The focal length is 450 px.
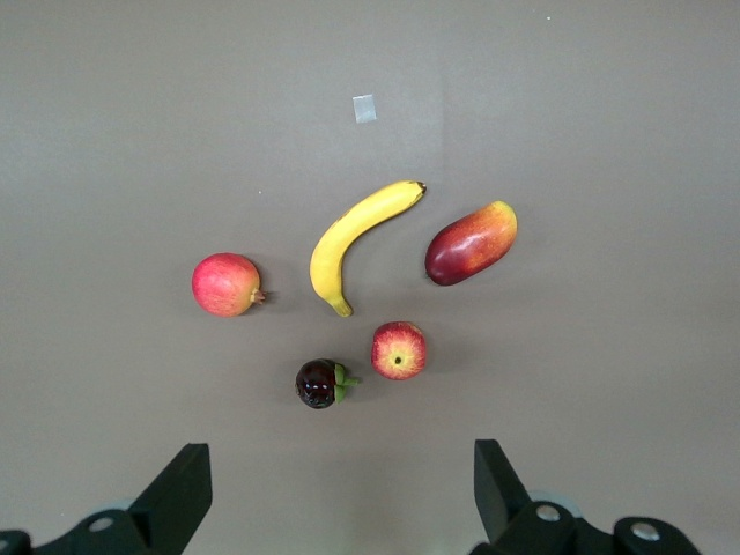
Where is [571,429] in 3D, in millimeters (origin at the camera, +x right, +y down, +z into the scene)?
(268, 199, 602)

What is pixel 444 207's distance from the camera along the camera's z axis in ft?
1.797

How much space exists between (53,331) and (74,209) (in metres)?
0.177

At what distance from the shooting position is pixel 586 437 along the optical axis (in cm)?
60.4

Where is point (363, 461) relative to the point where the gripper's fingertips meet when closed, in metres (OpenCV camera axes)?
(-0.004, 0.192, 0.469)

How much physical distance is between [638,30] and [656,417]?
0.477 metres

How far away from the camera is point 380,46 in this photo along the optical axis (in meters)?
0.511

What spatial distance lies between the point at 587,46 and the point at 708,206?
0.775 ft

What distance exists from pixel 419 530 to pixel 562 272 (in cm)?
42.3

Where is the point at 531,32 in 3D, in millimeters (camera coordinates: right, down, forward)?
(177, -280, 498)

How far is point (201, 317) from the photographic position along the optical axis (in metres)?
0.600

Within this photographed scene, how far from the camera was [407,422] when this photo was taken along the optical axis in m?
0.615

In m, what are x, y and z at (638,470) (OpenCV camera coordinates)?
(0.364, 0.257, 0.609)

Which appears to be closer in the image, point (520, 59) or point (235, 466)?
point (520, 59)

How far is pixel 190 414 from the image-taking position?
24.94 inches

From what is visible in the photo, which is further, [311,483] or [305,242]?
[311,483]

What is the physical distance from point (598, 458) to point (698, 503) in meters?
0.155

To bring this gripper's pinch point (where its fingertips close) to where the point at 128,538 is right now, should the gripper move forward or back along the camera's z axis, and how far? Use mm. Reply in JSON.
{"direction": "back", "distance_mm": 66}

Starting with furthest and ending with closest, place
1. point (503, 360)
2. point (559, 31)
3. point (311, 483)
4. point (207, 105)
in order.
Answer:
1. point (311, 483)
2. point (503, 360)
3. point (207, 105)
4. point (559, 31)

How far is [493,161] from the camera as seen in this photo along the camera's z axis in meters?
0.532

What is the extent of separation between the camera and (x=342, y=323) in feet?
1.933

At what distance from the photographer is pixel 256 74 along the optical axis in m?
0.526

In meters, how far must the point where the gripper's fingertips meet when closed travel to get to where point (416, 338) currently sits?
0.381

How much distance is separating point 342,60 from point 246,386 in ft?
1.433

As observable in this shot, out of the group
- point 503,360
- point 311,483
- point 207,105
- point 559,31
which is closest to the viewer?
point 559,31

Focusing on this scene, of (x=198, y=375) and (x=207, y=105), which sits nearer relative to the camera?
(x=207, y=105)

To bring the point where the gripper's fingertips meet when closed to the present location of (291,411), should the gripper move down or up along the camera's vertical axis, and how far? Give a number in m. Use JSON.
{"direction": "down", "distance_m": 0.116}
